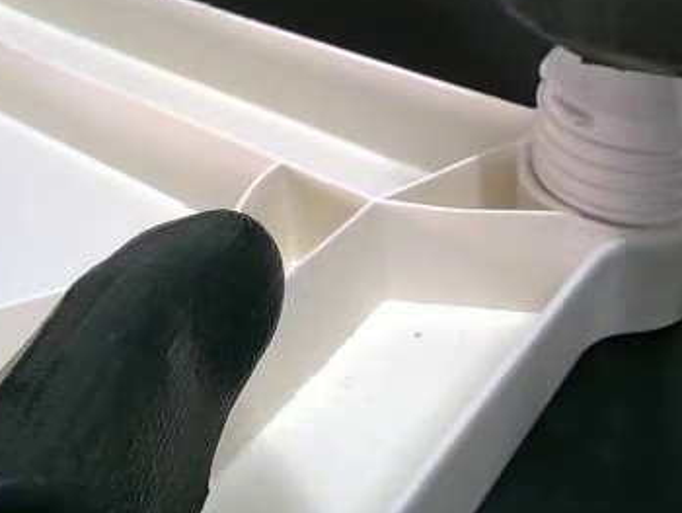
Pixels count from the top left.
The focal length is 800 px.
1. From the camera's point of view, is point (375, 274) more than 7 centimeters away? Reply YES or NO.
YES
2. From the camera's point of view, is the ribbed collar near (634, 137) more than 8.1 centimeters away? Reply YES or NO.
YES
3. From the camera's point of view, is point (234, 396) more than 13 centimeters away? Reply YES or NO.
NO
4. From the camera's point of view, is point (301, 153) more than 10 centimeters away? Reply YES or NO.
YES
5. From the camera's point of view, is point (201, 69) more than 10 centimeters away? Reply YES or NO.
YES
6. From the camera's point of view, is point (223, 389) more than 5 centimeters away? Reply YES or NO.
YES
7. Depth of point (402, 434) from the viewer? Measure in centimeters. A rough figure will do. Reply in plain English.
Depth: 16 centimeters.
